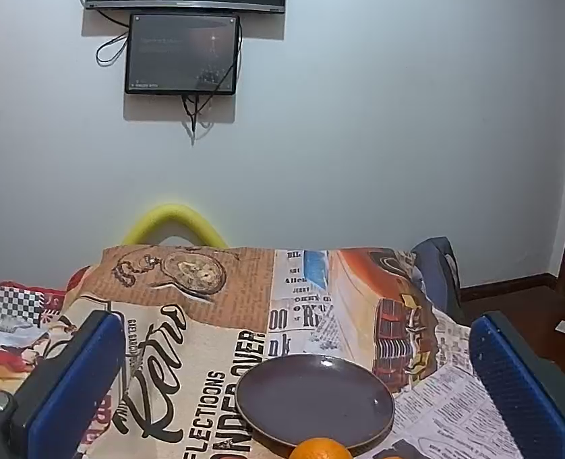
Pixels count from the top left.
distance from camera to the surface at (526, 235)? Roughly 201.1 centimetres.
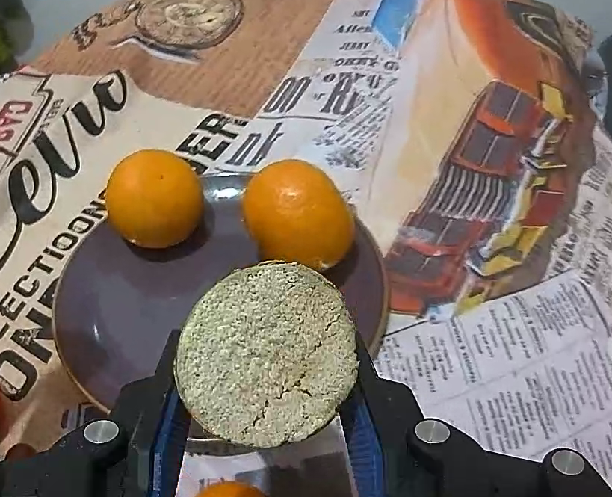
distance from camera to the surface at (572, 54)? Roughly 46.4 centimetres.
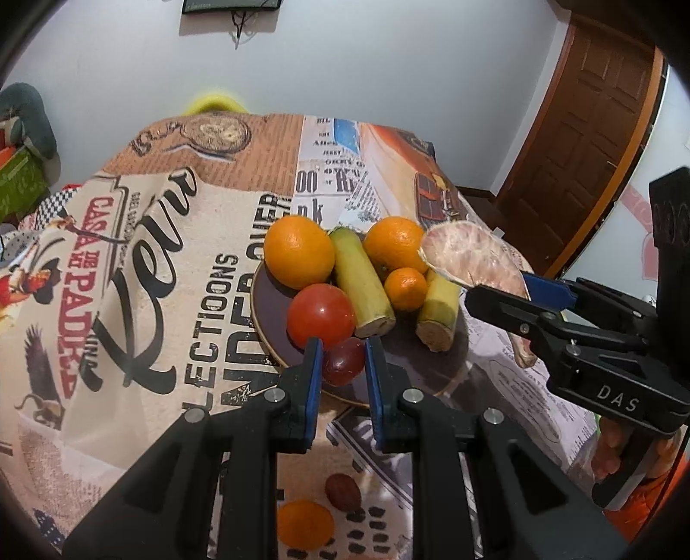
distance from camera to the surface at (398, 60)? Roughly 96.9 centimetres.
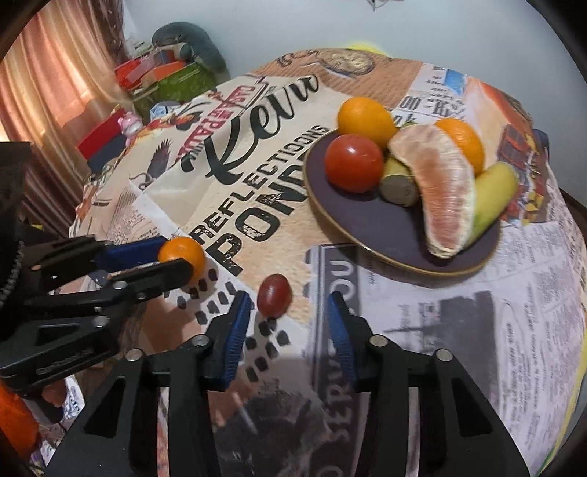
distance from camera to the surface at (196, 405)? Roughly 4.8 centimetres.
